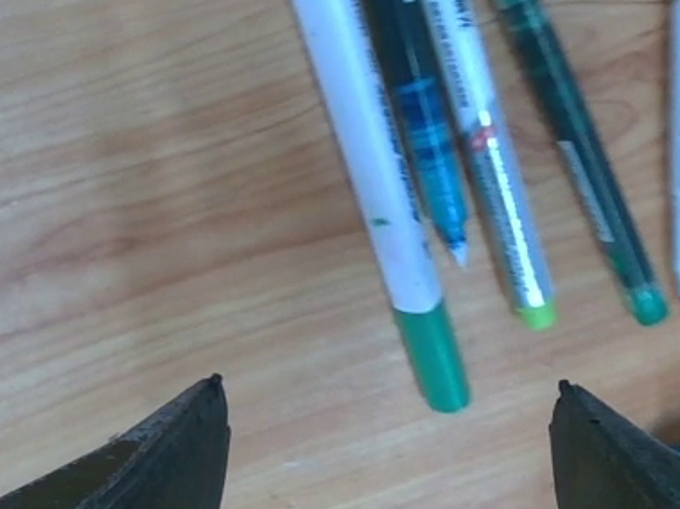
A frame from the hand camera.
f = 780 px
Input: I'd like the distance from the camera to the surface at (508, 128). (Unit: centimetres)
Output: It's roughly 18.8cm from the lens.
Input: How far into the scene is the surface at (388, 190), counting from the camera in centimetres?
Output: Roughly 17.6cm.
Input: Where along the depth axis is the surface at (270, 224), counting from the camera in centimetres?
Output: Maybe 18.2cm.
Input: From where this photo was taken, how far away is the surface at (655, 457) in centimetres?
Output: I'd estimate 10.1cm.
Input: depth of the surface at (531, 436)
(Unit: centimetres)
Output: About 21.4cm from the camera.
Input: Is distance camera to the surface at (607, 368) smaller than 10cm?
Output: No.
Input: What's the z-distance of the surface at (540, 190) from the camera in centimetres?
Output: I'd say 19.4cm.
